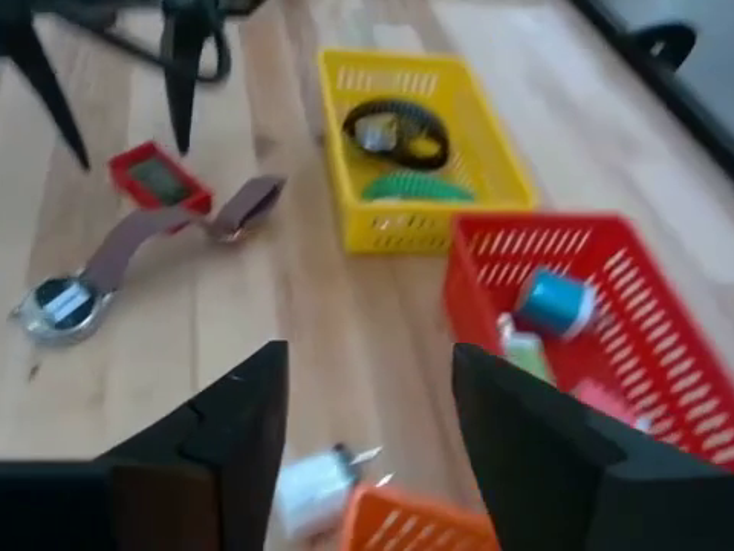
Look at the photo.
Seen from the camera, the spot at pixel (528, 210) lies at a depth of 11.2 in.
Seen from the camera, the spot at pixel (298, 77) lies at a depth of 16.4 in.
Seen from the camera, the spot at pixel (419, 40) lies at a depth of 19.4 in.
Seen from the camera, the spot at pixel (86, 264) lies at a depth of 10.2 in.
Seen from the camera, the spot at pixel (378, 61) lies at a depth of 14.0 in.
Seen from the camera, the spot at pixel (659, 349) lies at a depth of 10.7 in.
